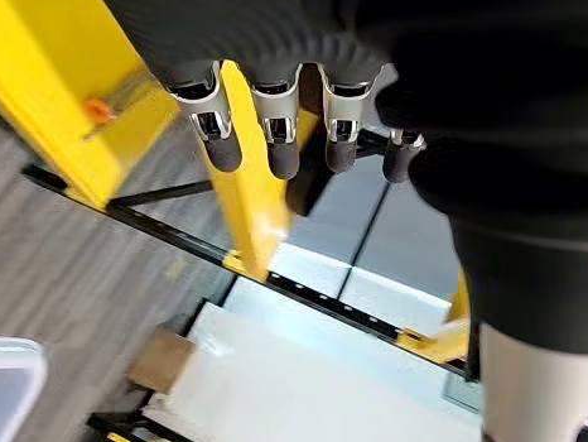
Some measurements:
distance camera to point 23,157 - 88.6cm.
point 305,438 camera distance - 173.9cm.
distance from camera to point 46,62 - 65.0cm.
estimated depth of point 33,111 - 65.4cm.
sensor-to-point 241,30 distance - 8.1cm.
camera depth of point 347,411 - 180.7cm.
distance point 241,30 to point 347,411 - 198.4cm.
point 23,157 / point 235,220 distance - 58.8cm.
